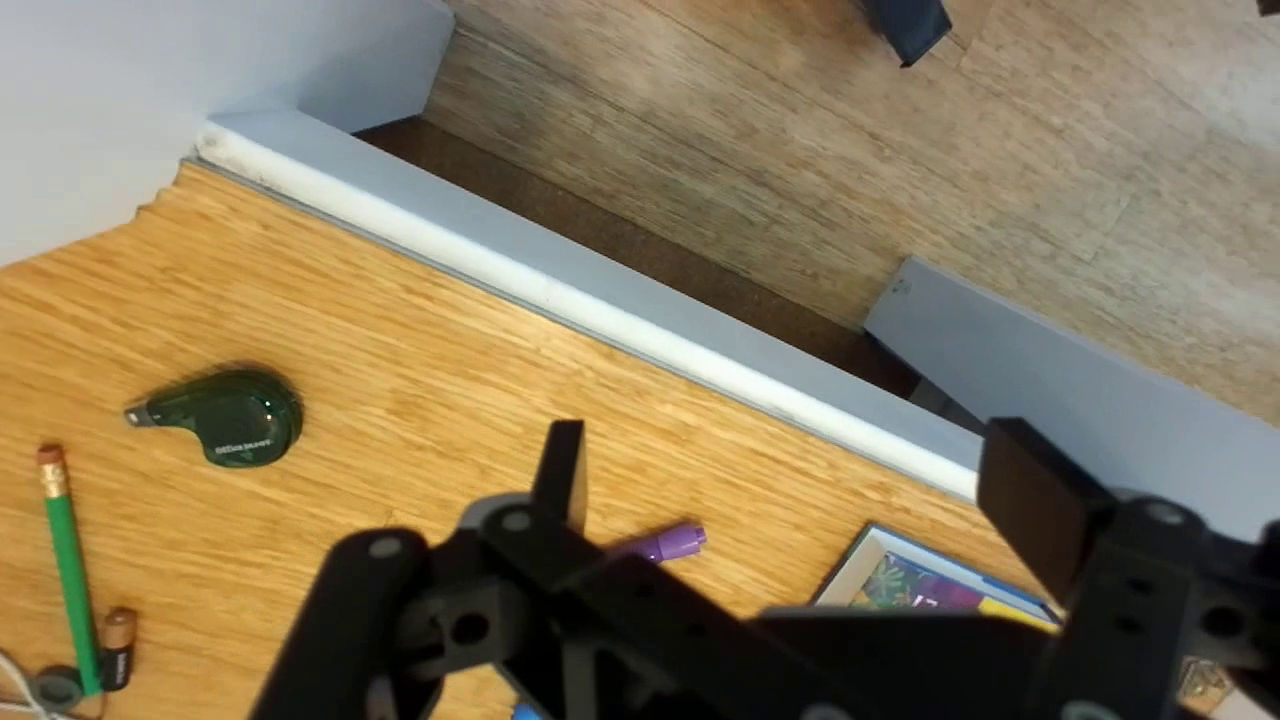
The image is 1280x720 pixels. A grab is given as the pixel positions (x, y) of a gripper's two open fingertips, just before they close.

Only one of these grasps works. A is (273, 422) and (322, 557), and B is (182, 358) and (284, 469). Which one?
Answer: B

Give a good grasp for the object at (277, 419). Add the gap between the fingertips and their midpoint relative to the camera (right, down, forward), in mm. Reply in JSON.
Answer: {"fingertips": [[193, 355], [237, 475]], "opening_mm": 70, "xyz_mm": [-220, 27, 377]}

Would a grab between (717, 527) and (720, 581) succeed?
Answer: No

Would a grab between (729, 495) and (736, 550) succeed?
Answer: No

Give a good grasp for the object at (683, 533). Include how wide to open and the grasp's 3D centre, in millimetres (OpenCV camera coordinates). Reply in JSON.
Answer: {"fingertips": [[675, 498], [686, 567]], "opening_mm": 51, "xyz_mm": [21, 101, 441]}

